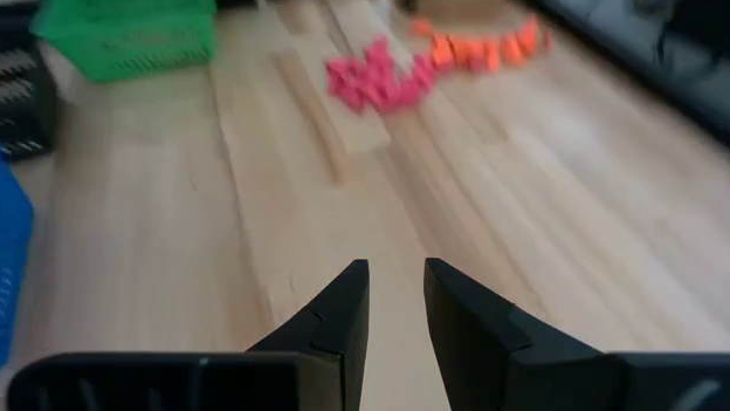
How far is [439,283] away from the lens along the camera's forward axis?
0.090m

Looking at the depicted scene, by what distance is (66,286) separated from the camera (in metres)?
0.244

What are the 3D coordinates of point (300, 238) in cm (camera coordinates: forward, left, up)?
(26.6, 4.5, -2.3)

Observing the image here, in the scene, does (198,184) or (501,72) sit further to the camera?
(501,72)

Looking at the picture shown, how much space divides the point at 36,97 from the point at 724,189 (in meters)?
0.542

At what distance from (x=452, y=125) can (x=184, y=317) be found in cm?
25.7

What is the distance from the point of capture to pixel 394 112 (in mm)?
348

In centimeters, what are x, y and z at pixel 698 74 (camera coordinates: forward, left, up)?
(37.4, -33.3, 13.1)

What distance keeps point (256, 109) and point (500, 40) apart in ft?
0.879

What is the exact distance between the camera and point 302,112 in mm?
349

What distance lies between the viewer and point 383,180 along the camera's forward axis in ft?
0.976

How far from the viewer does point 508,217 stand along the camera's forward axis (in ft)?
0.901

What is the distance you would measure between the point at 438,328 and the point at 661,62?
0.417 m

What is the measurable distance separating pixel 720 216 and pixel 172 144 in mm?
432

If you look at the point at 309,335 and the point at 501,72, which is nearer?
the point at 309,335

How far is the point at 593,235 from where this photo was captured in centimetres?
26.4

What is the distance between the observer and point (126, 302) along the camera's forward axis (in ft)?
0.778

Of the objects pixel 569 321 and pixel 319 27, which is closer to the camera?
pixel 569 321

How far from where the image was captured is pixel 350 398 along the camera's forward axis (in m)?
0.068

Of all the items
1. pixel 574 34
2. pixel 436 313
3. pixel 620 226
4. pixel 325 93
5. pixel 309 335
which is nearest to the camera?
pixel 309 335

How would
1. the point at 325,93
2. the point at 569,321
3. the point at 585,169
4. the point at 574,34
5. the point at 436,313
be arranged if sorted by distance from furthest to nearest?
the point at 574,34
the point at 325,93
the point at 585,169
the point at 569,321
the point at 436,313

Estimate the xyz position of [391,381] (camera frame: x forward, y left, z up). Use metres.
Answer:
(0.207, -0.014, -0.096)

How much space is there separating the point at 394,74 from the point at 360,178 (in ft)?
0.459
